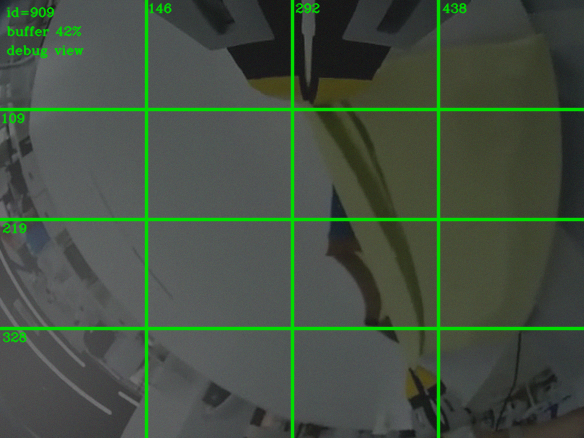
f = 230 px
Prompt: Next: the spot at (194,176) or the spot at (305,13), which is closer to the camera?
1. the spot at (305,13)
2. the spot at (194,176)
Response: 1

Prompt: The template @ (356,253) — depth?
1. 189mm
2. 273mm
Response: 1

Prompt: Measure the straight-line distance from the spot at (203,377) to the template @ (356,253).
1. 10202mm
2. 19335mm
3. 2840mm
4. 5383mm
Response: 3

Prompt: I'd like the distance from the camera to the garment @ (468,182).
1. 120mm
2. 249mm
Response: 1

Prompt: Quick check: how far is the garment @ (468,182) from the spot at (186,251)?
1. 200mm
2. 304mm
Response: 2

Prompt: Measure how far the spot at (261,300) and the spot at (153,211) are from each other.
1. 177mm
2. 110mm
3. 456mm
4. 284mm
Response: 1

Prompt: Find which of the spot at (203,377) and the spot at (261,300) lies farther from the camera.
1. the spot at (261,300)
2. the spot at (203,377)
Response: 2

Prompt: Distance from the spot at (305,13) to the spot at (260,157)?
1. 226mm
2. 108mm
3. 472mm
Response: 2

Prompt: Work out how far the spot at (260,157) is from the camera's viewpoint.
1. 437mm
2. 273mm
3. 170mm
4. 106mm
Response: 3

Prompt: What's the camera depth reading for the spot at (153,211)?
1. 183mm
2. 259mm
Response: 2

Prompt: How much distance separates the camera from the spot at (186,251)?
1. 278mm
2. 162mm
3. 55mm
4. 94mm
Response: 1

